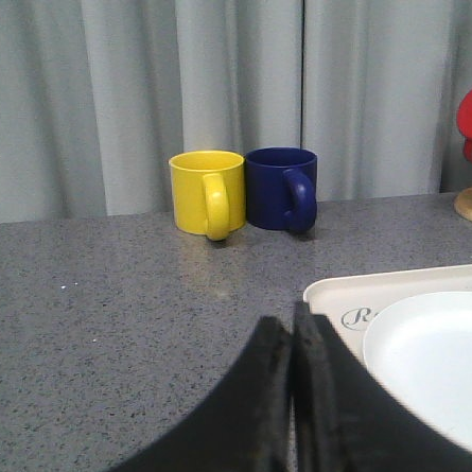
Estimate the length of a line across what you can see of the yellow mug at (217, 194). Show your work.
Real span ≈ 8.3 cm
Endpoints: (173, 196), (244, 194)
Span in the image = sqrt((244 - 173)^2 + (196 - 194)^2) = 71 px
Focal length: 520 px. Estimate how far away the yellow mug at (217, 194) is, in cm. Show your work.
Depth = focal length * real span / span in the image = 520 * 8.3 / 71 = 60.8 cm
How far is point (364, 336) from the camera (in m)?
0.395
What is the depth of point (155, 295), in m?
0.489
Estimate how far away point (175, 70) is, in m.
0.643
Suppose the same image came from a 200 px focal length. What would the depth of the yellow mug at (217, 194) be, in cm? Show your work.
Depth = focal length * real span / span in the image = 200 * 8.3 / 71 = 23.4 cm
